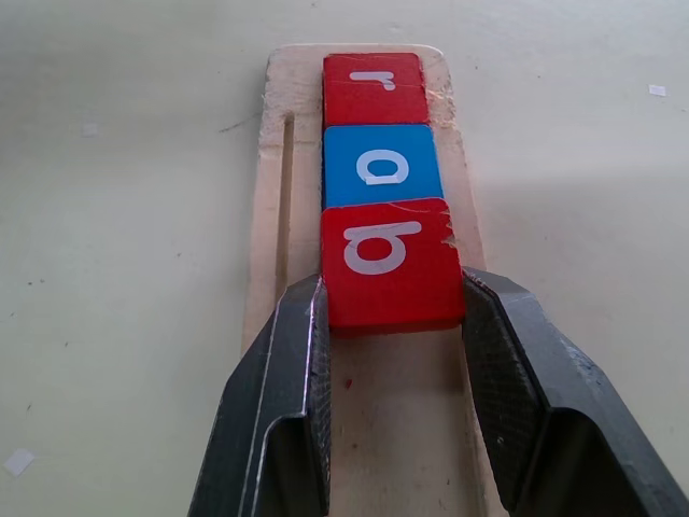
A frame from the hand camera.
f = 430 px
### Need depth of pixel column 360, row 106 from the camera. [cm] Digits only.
12.0

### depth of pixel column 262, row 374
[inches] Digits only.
2.5

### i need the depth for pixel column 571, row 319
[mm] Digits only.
104

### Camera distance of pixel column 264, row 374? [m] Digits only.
0.064

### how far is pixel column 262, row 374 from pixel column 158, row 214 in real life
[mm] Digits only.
73

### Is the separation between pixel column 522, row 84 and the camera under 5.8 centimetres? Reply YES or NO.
NO.

